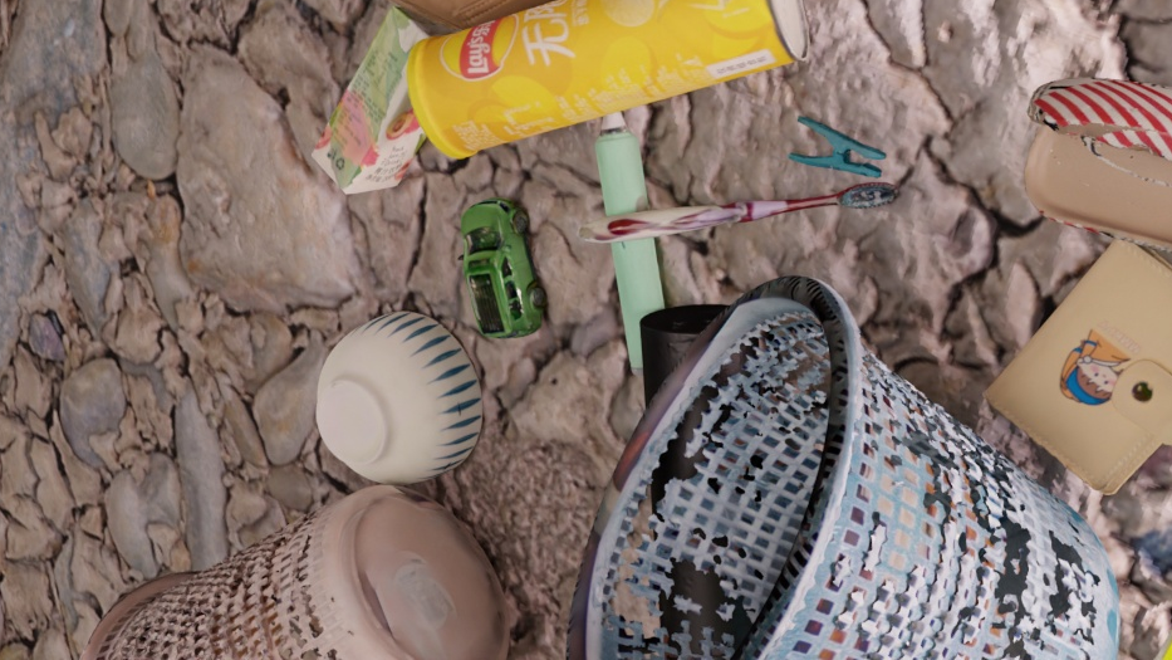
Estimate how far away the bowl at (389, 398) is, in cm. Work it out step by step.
Opposite edges: (399, 311), (399, 484)
Actual size: about 11.6 cm
Apparent size = 484 - 311 = 173 px
Focal length: about 1150 px
Depth = focal length * actual size / apparent size = 1150 * 11.6 / 173 = 77.1 cm
